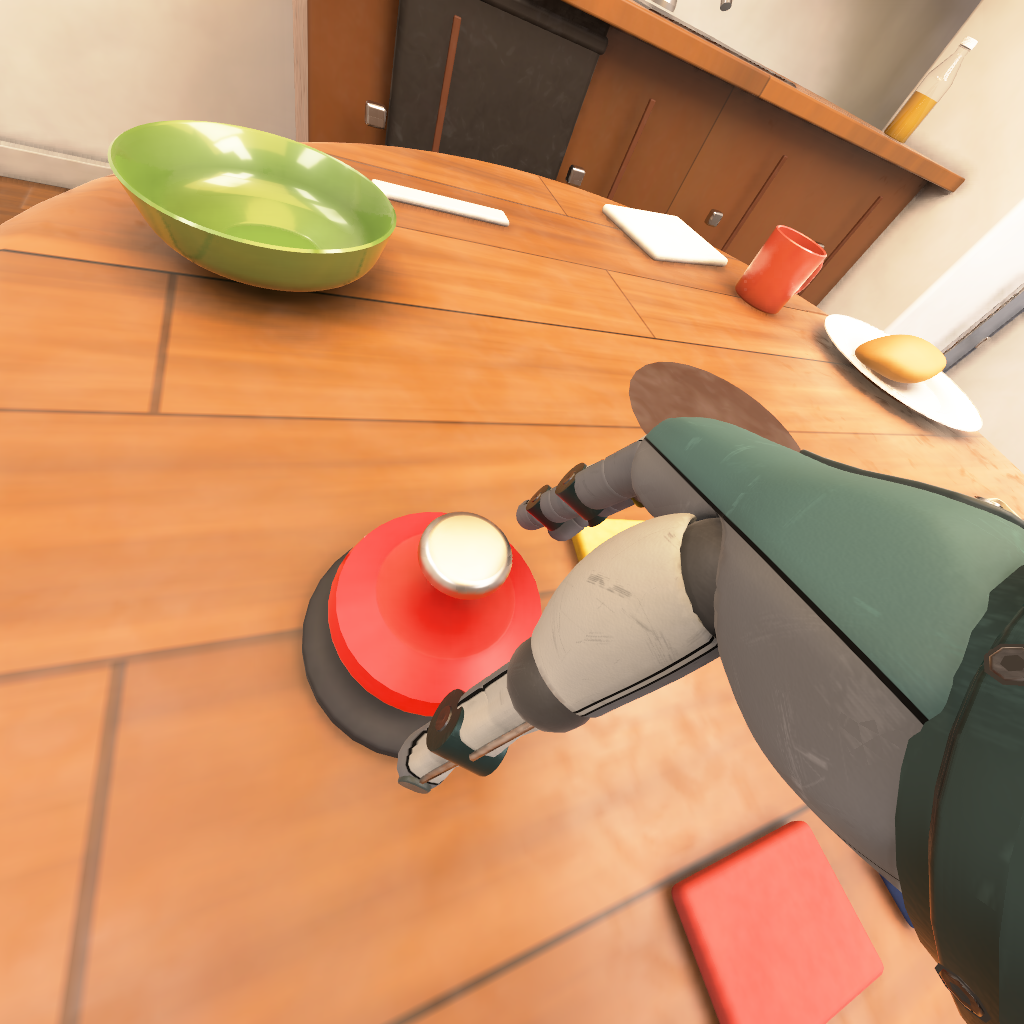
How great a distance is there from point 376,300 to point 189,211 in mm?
144

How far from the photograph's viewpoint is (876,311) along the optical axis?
1.713 m

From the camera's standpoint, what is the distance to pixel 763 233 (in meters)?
1.533

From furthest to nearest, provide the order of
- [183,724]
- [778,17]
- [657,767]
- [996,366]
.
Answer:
1. [996,366]
2. [778,17]
3. [657,767]
4. [183,724]

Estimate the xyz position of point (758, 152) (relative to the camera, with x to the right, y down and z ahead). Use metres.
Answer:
(0.697, -1.017, 1.305)

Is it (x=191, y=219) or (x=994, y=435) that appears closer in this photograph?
(x=191, y=219)

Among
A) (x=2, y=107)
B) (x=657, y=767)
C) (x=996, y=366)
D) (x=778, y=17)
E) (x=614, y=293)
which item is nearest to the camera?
(x=657, y=767)

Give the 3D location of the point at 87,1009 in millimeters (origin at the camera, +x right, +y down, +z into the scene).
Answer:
(-123, 144, 133)

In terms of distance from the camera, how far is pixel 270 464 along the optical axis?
260 mm

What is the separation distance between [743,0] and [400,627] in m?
2.479

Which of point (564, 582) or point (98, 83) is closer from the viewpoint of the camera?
point (564, 582)

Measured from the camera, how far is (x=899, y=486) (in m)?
0.067

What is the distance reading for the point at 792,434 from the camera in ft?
1.600

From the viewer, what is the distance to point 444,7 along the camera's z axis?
85.7cm

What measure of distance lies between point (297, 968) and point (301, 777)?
5.6cm

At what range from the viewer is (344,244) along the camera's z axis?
1.289 ft

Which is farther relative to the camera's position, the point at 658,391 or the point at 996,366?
the point at 996,366

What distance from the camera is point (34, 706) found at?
0.551ft

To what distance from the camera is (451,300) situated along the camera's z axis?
42.4 cm

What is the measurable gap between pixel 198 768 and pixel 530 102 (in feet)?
4.307

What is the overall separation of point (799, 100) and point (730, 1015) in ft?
5.415

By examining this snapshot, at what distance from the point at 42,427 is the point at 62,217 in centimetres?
20.4

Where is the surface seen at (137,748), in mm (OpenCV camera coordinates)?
(-138, 87, 170)
